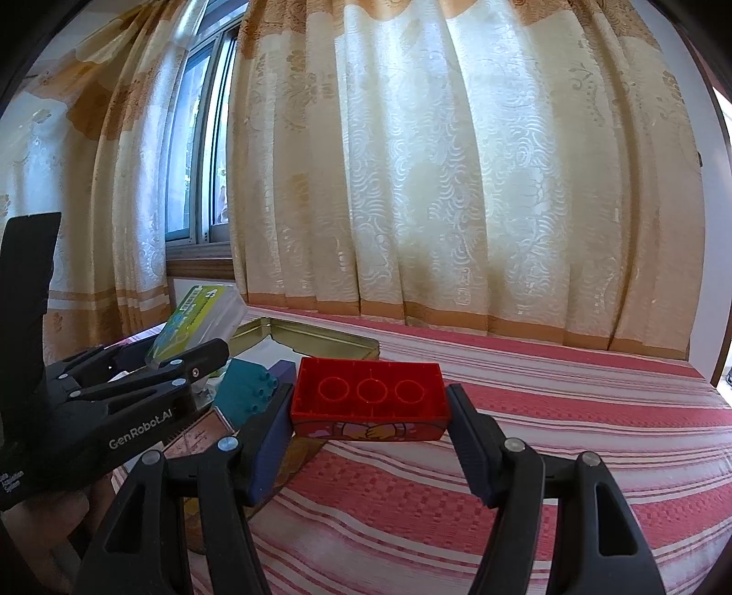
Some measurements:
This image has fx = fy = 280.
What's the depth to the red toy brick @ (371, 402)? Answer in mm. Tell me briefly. I'd estimate 108 mm.
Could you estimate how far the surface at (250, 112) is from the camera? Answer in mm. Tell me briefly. 484 mm from the camera.
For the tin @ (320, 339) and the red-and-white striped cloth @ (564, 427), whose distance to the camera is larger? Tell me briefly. The tin is more distant.
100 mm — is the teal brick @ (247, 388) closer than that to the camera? no
